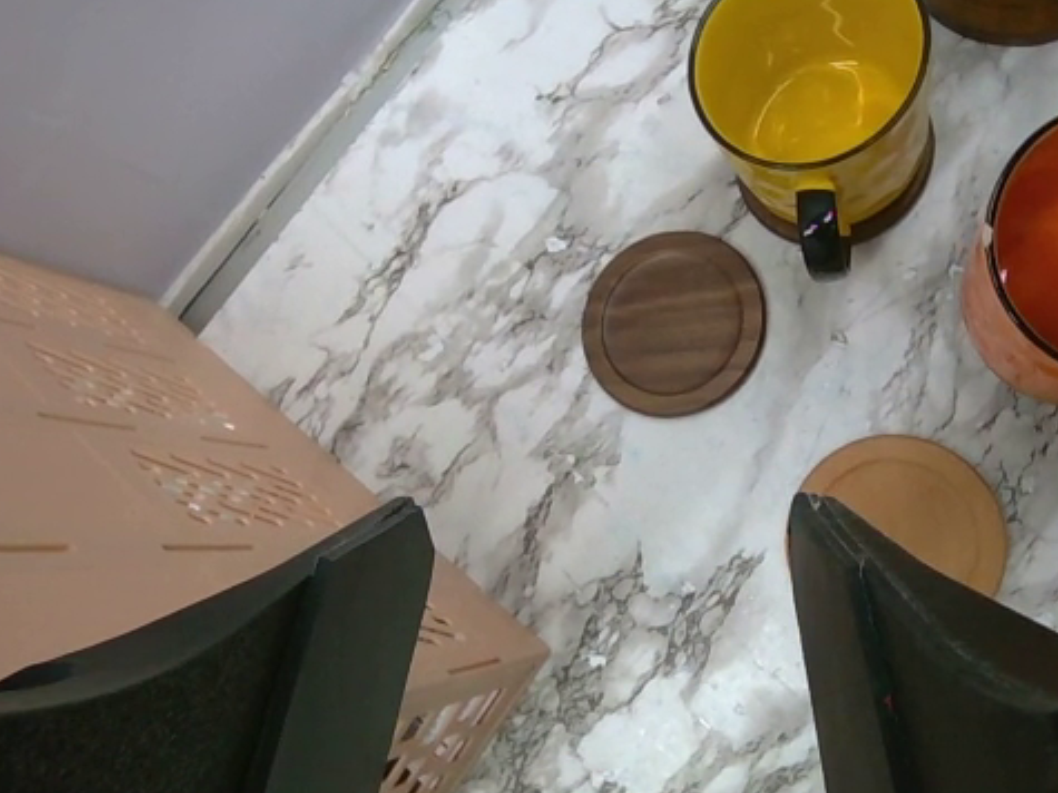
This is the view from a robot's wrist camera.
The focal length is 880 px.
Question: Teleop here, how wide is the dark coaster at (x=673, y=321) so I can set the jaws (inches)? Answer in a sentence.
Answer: The width across the dark coaster at (x=673, y=321) works out to 3.5 inches.

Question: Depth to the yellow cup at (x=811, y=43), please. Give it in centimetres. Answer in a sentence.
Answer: The range from the camera to the yellow cup at (x=811, y=43) is 37.7 centimetres.

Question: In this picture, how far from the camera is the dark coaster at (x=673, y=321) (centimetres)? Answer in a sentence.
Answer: Measured from the camera, the dark coaster at (x=673, y=321) is 41.2 centimetres away.

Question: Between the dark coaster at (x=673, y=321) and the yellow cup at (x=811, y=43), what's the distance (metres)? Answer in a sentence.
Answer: A string stretched from the dark coaster at (x=673, y=321) to the yellow cup at (x=811, y=43) would measure 0.136 metres.

